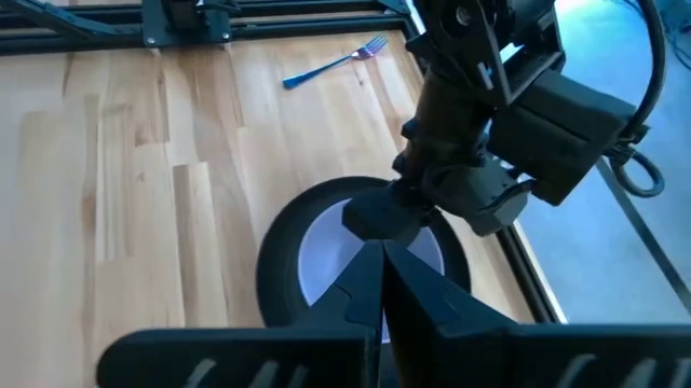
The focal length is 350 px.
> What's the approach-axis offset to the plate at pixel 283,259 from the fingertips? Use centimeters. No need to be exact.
27
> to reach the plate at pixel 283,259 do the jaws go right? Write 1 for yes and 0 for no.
0
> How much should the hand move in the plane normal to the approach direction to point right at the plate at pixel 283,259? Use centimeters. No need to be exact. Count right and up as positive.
(-9, -16)
